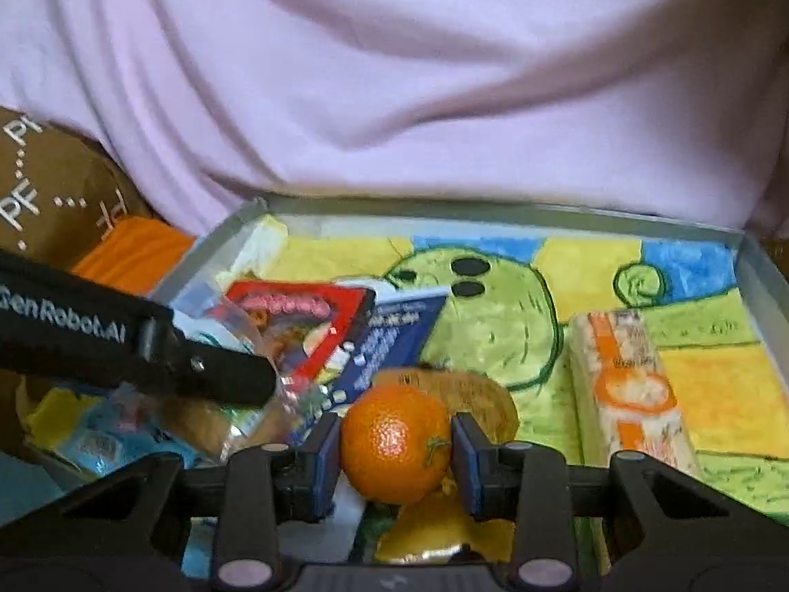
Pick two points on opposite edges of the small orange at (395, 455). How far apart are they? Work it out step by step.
Physical span ≈ 3.3 cm
Edge pixels: (394, 505), (397, 381)
Span in pixels = sqrt((397 - 394)^2 + (505 - 381)^2) = 124 px
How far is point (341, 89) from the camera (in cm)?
32.7
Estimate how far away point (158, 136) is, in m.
0.345
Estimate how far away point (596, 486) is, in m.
0.088
